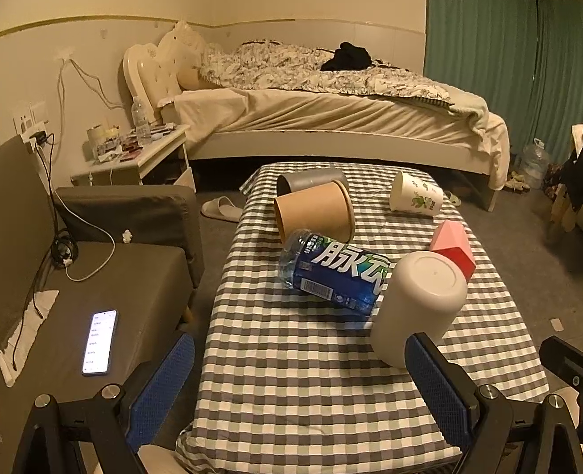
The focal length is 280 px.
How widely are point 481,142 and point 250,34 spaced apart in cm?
227.6

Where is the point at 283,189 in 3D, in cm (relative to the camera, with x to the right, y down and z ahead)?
(-1.3, -7.3, 42.0)

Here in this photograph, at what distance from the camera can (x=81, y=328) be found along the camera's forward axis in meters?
0.476

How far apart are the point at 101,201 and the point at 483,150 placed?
1753mm

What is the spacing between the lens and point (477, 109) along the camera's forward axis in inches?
42.52

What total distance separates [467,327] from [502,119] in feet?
5.072

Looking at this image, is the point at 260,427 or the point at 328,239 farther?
the point at 328,239

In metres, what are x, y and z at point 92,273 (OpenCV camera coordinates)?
(-0.562, 0.090, 0.621)

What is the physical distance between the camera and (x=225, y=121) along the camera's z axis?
4.195 feet

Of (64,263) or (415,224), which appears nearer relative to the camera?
(415,224)

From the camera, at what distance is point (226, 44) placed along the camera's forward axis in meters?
2.208

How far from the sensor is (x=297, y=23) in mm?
2064

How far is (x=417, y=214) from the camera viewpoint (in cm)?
43.5

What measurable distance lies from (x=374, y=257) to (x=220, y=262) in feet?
3.014

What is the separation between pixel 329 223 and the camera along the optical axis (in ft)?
1.086

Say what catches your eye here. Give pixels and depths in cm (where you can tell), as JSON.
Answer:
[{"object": "phone", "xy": [100, 341], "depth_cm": 45.0}, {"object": "grey cup", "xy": [309, 180]}, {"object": "blue-labelled bottle", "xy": [335, 274], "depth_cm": 26.2}, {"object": "checked table", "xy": [300, 376], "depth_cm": 23.2}, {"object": "white printed cup", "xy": [416, 198], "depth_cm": 41.1}, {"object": "brown paper cup", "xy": [313, 216], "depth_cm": 32.8}]

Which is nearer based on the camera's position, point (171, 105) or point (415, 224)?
point (415, 224)

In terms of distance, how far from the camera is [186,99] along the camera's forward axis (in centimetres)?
123.2
